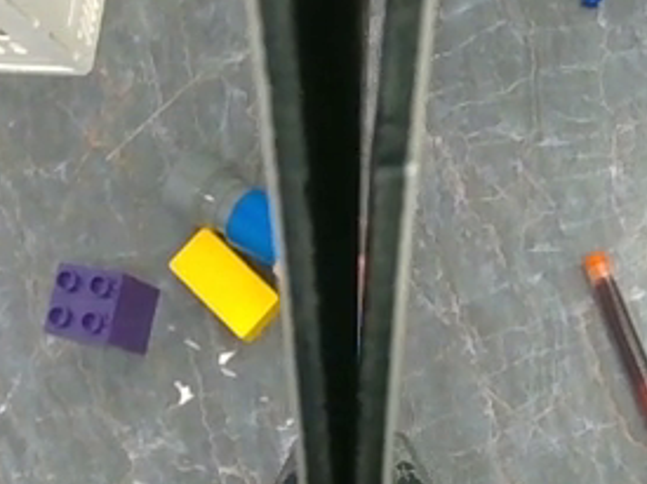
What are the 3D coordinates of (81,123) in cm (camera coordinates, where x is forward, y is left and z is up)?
(50.8, 11.7, 5.7)

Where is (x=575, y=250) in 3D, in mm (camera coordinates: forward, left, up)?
(430, -108, -4)

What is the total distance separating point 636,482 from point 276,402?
0.16 meters

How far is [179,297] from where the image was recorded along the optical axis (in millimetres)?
472

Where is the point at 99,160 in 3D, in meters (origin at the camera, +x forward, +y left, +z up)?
(0.501, 0.107, 0.038)

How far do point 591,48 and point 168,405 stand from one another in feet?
0.81

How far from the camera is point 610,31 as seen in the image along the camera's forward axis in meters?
0.45

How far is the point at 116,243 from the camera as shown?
48.7cm

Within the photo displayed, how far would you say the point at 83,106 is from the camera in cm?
51.0

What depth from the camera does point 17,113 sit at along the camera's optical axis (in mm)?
519

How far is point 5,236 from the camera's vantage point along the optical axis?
504 mm

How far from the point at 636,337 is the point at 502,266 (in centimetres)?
6.4

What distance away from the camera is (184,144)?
0.49 m

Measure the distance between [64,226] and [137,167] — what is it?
45mm

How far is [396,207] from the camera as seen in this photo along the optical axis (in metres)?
0.07

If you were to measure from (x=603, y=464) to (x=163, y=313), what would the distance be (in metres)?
0.21

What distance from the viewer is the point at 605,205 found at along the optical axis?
43.1 centimetres
